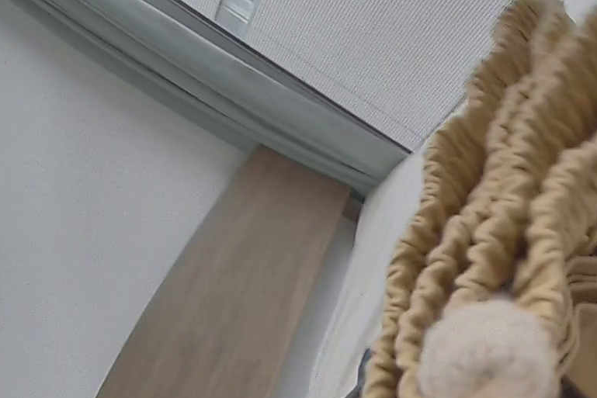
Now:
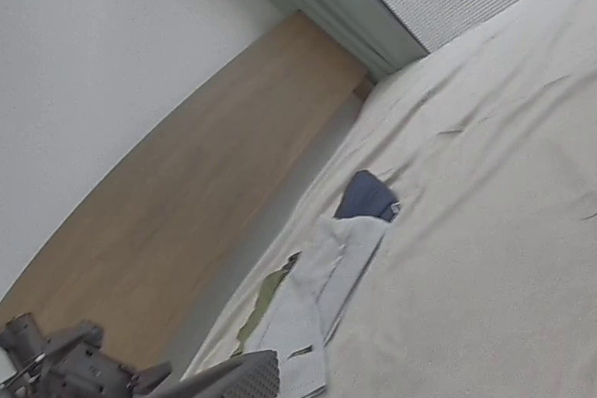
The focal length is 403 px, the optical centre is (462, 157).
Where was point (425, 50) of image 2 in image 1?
[406, 150]
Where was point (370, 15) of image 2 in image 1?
[336, 131]
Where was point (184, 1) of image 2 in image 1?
[134, 171]
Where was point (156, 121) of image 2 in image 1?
[135, 316]
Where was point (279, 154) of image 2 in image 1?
[279, 316]
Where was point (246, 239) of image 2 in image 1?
out of view
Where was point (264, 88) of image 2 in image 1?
[243, 245]
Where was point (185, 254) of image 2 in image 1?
out of view
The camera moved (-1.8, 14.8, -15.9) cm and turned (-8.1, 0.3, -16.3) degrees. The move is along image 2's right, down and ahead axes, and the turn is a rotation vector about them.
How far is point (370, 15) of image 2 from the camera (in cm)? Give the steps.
In image 1: (336, 131)
Lens distortion: too large to triangulate
Estimated depth ≈ 146.9 cm
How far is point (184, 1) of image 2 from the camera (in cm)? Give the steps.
In image 1: (134, 171)
Lens distortion: too large to triangulate
Estimated depth ≈ 120.3 cm
